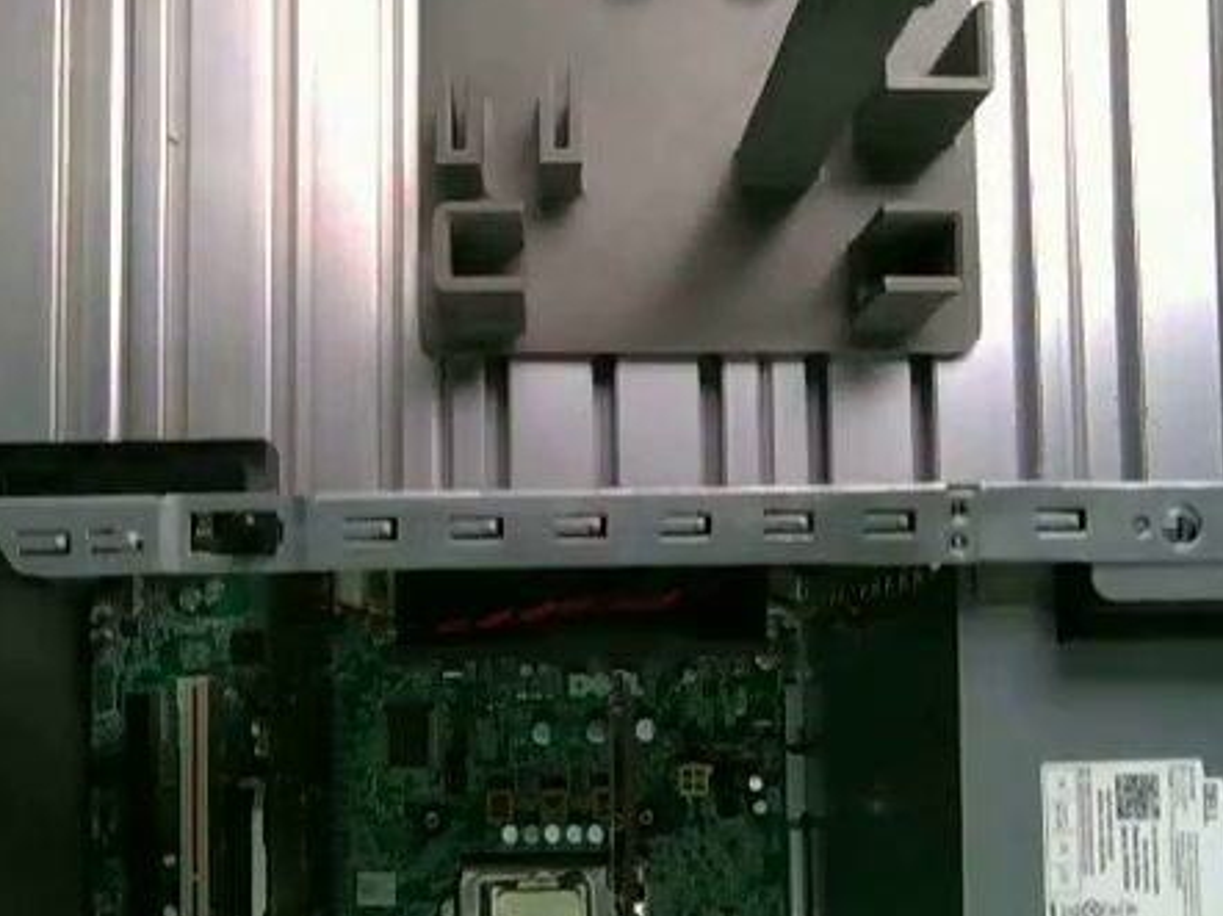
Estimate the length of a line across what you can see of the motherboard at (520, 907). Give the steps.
True span ≈ 24.3 cm
Endpoints: (92, 907), (787, 907)
Span in pixels = 787 − 92 = 695 px
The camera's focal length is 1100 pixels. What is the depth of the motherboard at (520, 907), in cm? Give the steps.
Distance from the camera = focal length × true span / span in pixels = 1100 × 24.3 / 695 = 38.5 cm
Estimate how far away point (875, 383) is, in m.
0.41
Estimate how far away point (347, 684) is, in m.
0.39
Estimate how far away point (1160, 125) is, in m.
0.41
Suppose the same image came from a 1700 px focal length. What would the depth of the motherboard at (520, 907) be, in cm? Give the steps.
Distance from the camera = focal length × true span / span in pixels = 1700 × 24.3 / 695 = 59.4 cm
